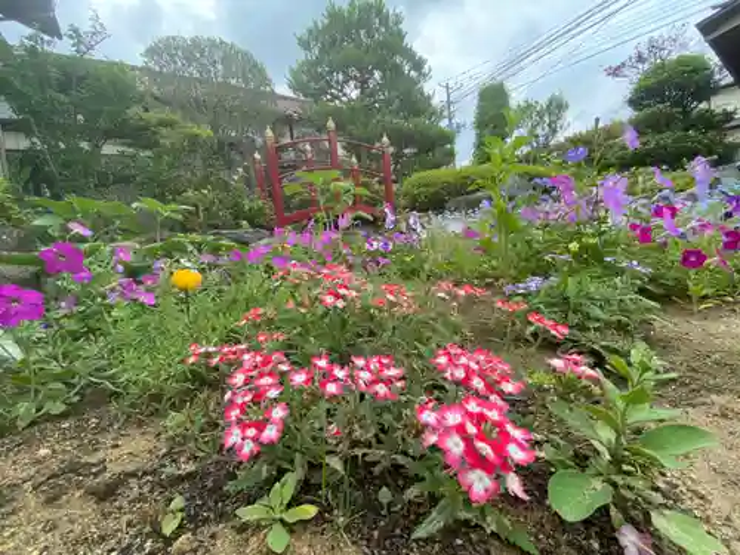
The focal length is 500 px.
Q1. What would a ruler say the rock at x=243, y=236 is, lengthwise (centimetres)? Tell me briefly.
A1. About 38 cm.

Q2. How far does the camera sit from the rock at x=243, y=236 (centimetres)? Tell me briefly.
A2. Close to 309 cm.

